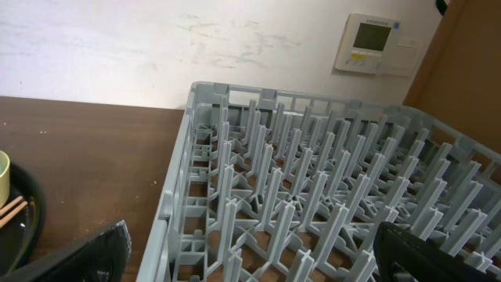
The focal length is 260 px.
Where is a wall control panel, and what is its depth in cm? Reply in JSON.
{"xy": [368, 41], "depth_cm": 58.2}
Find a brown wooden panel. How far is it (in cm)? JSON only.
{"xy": [470, 63], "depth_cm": 51.8}
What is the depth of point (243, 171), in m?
0.421
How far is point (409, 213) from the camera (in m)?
0.377
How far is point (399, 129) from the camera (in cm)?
54.9
